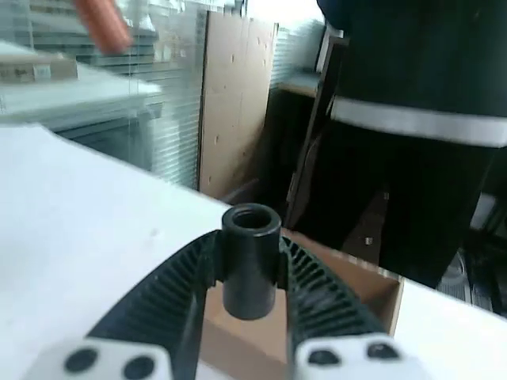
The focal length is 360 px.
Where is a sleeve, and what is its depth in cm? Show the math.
Location: (250, 265)
Opposite edges: (247, 320), (252, 204)
Size in the image = sqrt((252 - 247)**2 + (320 - 204)**2) = 116 px
Physical size ~ 4.3 cm
Distance from the camera = focal length * physical size / size in the image = 360 * 4.3 / 116 = 13.3 cm
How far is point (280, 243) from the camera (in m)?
0.128
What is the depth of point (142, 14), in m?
0.836
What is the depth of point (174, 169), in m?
1.101
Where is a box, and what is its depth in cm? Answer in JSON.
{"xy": [372, 289], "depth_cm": 36.6}
